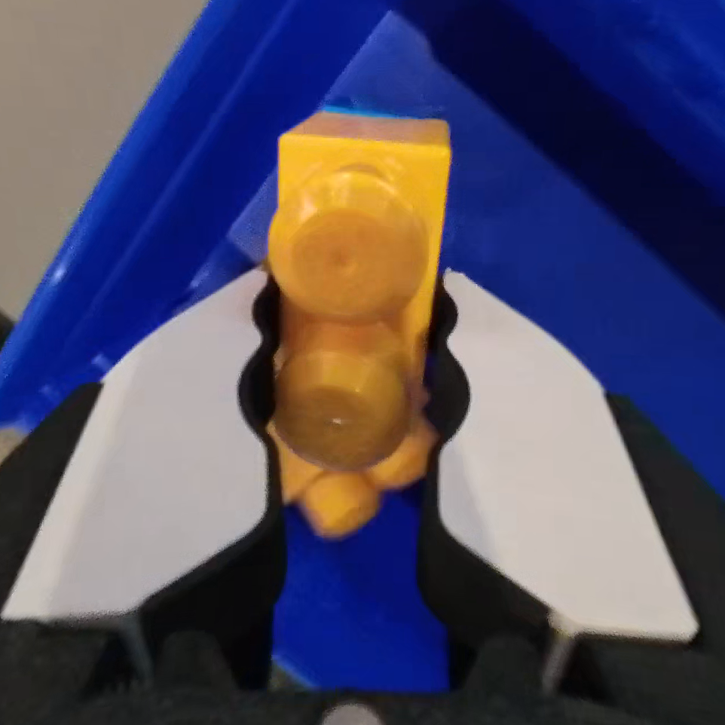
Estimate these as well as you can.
**Question:** Of the yellow mega block seen at (359, 291) and the point at (161, 16), which one is farther from the camera?
**Answer:** point at (161, 16)

**Question:** What's the camera depth reading for the blue bin seen at (692, 41) in cm?
**Answer:** 13.3

**Question:** I want to know how far the point at (98, 356) is from the camera. (Unit: cm)
**Answer:** 22.8

**Question:** I need to know if the point at (643, 683) is closer than 10 cm to the camera. Reply YES or NO.
**Answer:** YES

**Question:** which is nearer, the point at (272, 421) or the point at (558, 248)
**Answer:** point at (272, 421)

**Question:** Of the point at (150, 460) and the point at (636, 338), is the latter farther from the camera? Reply YES or NO.
**Answer:** YES

